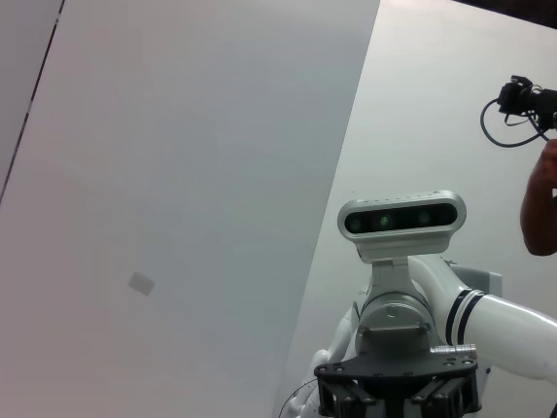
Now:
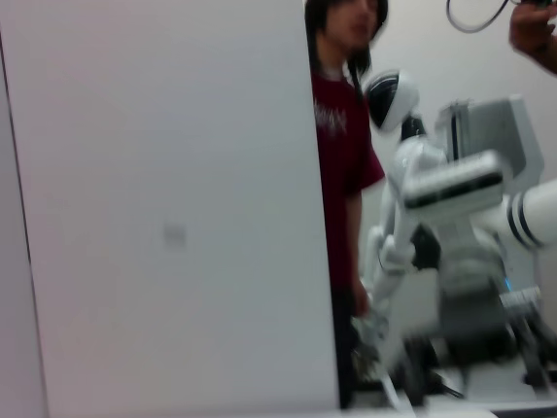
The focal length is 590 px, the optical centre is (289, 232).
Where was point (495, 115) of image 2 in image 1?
[471, 281]
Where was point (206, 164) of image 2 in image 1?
[202, 223]
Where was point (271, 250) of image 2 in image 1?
[233, 332]
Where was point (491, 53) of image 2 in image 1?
[481, 226]
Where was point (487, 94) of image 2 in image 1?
[467, 261]
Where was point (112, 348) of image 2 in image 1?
[27, 375]
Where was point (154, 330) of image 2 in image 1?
[79, 371]
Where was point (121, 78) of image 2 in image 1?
[154, 113]
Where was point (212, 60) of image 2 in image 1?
[247, 130]
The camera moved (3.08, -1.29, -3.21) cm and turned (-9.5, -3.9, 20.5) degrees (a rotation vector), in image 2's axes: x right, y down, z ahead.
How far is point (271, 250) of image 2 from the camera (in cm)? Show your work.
Same point in image 1: (233, 332)
Lens distortion: small
Corrected for the turn = (233, 332) rotated by (9.5, 3.9, -20.5) degrees = (294, 241)
Shift in x = 294 − 271 = 23 px
Pixels from centre = 294 − 289 = 5 px
Depth = (focal length × move right − pixels from centre × move ahead) / shift = (590 × 3.08 − 5 × (-3.21)) / 23 = (1817.2 − (-16.05)) / 23 = 1833.25 / 23 = 79.7 cm
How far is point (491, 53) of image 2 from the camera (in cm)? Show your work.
Same point in image 1: (481, 226)
Lens distortion: small
Corrected for the turn = (481, 226) rotated by (9.5, 3.9, -20.5) degrees = (498, 49)
Shift in x = 498 − 491 = 7 px, too small to triangulate
Estimated depth ≈ 267.8 cm
